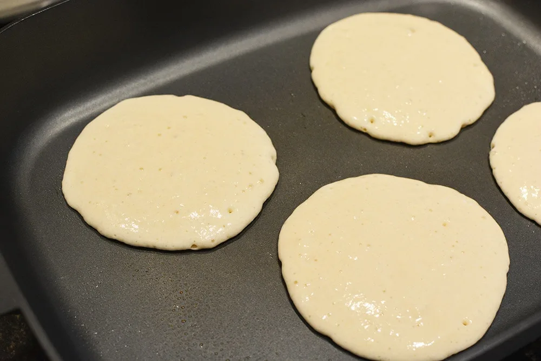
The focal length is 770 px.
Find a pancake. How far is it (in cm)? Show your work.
Position in the image: (171, 171)
Opposite edges: (64, 176), (276, 168)
Size in pixels = √((276 − 64)² + (176 − 168)²) = 212 px
True size ≈ 10.3 cm
Distance = focal length × true size / size in pixels = 770 × 10.3 / 212 = 37.4 cm
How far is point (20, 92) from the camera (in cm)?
38.1
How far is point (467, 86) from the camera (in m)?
0.413
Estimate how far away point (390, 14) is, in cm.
44.6
